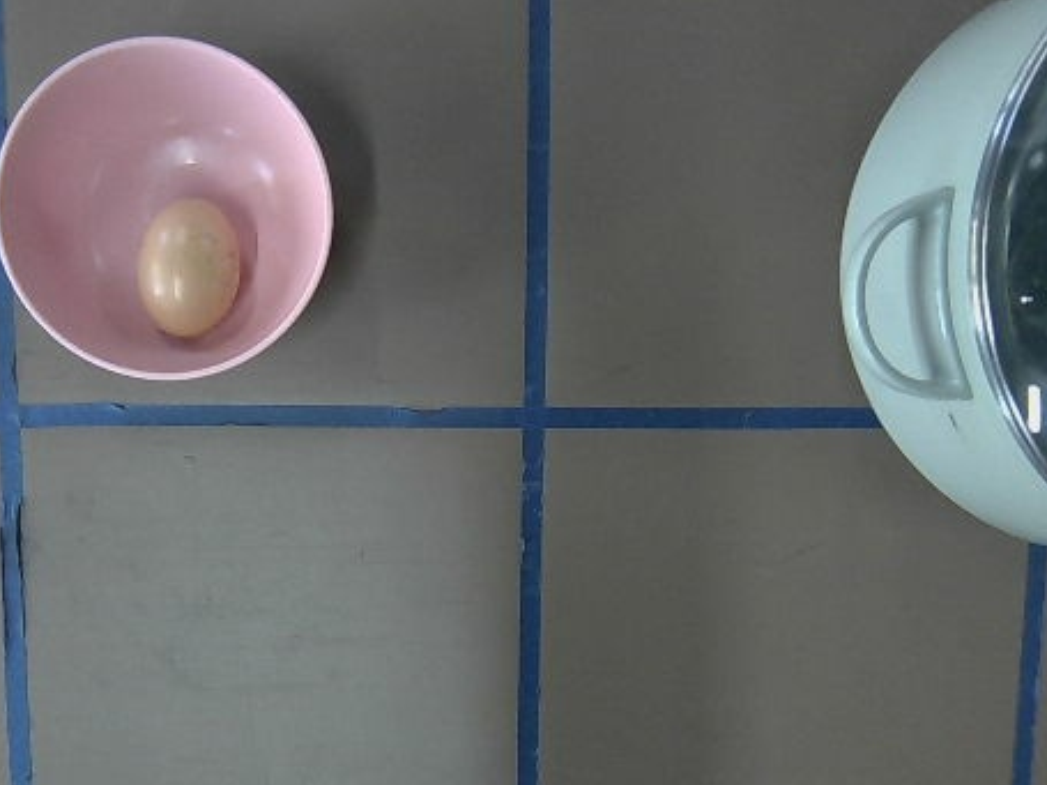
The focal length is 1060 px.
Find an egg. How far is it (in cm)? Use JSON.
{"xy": [187, 268], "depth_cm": 44.3}
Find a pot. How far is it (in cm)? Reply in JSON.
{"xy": [944, 410], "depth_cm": 37.4}
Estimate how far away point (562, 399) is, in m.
0.491
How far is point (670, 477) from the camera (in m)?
0.496
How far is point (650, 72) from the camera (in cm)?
47.5
